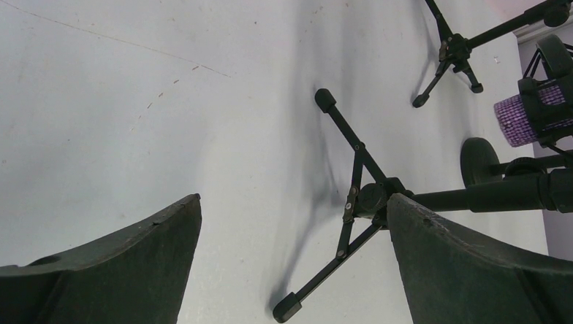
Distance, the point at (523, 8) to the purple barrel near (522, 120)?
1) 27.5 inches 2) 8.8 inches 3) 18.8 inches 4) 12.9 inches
1

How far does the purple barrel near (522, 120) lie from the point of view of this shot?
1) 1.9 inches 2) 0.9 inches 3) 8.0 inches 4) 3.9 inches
3

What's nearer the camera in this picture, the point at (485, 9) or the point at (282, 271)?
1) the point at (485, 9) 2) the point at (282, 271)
2

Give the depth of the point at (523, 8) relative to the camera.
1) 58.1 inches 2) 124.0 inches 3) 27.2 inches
3

